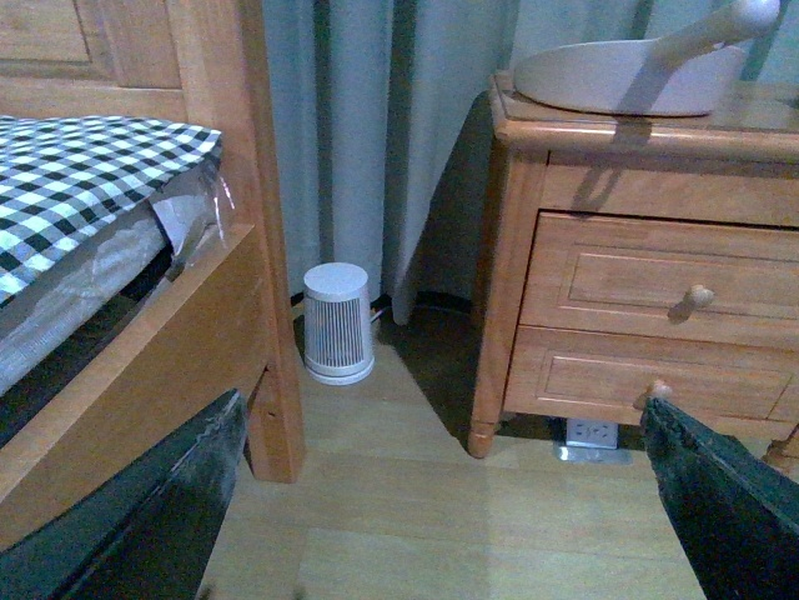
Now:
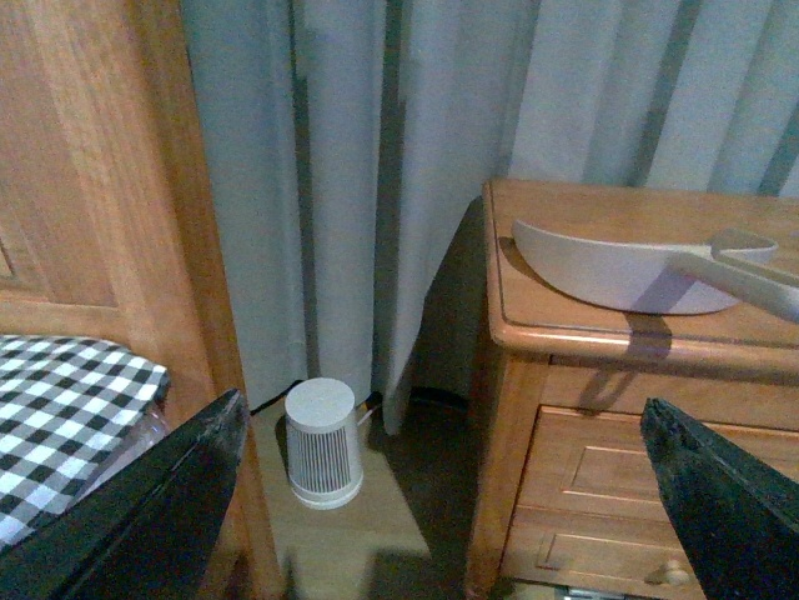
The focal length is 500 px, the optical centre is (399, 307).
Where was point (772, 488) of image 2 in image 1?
on the gripper
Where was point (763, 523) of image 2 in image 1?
on the gripper
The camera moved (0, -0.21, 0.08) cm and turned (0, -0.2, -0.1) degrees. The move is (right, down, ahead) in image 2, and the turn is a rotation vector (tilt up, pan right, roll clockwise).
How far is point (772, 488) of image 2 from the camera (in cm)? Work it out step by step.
Match in image 1: it moves with the camera, so can't triangulate
Depth by eye ≈ 7.2 cm
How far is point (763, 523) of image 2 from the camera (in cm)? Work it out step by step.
Match in image 1: it moves with the camera, so can't triangulate
Depth by eye ≈ 7.0 cm
